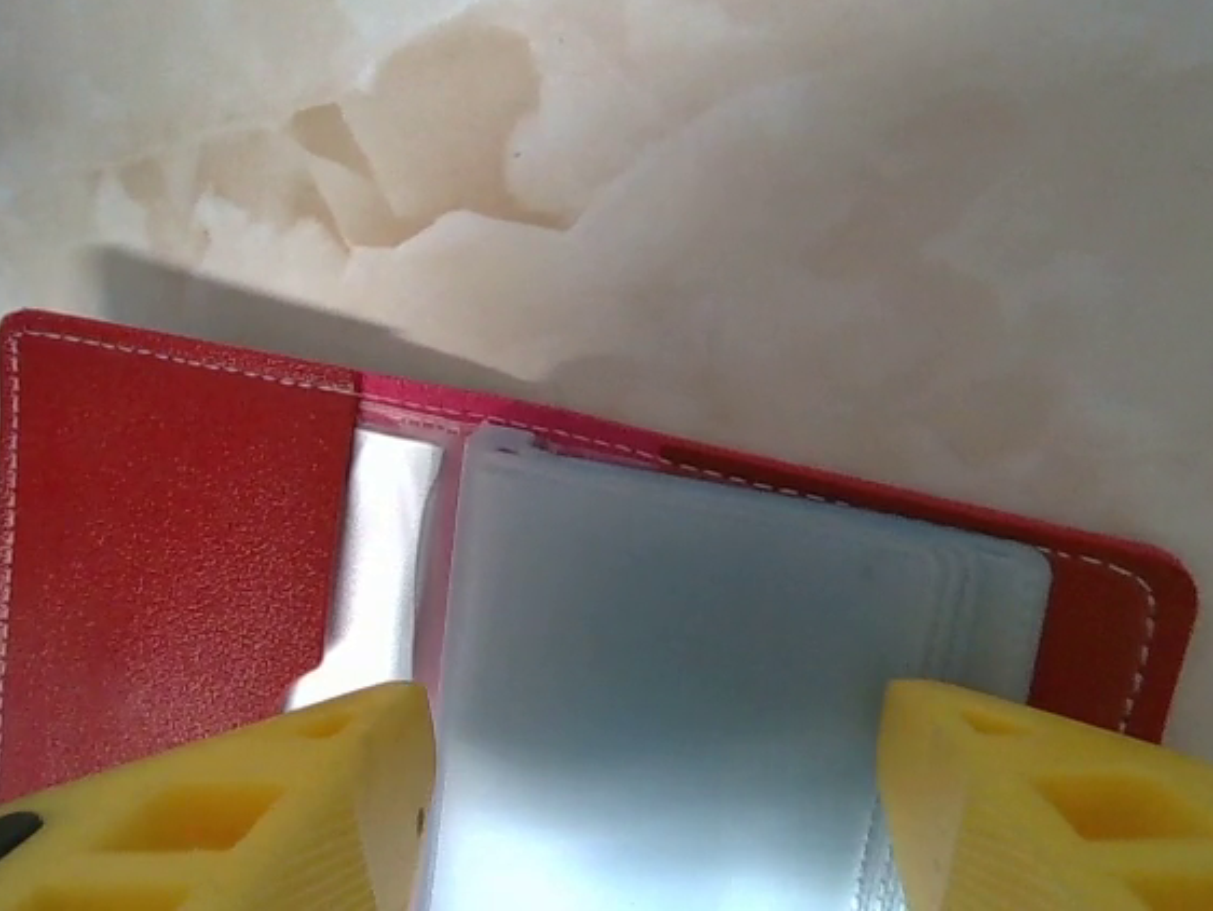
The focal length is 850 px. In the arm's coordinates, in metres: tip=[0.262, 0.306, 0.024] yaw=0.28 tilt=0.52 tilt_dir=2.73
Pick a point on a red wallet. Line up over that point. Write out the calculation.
Red wallet: at (173, 469)
Where the gripper would land: (667, 712)
Gap right in the picture ≈ -0.074 m
Gap up in the picture ≈ 0.022 m
Picture right, in the arm's axes = (cos(yaw), sin(yaw)) = (cos(0.28), sin(0.28)) = (0.961, 0.276)
Picture up, in the arm's axes = (-sin(yaw), cos(yaw)) = (-0.276, 0.961)
Move = gap right × picture right + gap up × picture up = -0.074 × (0.961, 0.276) + 0.022 × (-0.276, 0.961) = (-0.077, 0.001) m
New position = tip + move = (0.262, 0.306) + (-0.077, 0.001) = (0.185, 0.307) m
Distance to move = √((-0.077)² + 0.001²) = 0.077 m
Already lined up (within 0.02 m)? 0.077 ≥ 0.02, so no
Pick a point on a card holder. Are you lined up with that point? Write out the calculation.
Card holder: at (674, 646)
Where the gripper would land: (667, 712)
Gap right in the picture ≈ 0.001 m
Gap up in the picture ≈ 0.008 m
Picture right, in the arm's axes = (cos(yaw), sin(yaw)) = (cos(0.28), sin(0.28)) = (0.961, 0.276)
Picture up, in the arm's axes = (-sin(yaw), cos(yaw)) = (-0.276, 0.961)
Move = gap right × picture right + gap up × picture up = 0.001 × (0.961, 0.276) + 0.008 × (-0.276, 0.961) = (-0.001, 0.008) m
New position = tip + move = (0.262, 0.306) + (-0.001, 0.008) = (0.261, 0.314) m
Distance to move = √((-0.001)² + 0.008²) = 0.008 m
Lined up (within 0.02 m)? 0.008 < 0.02, so yes
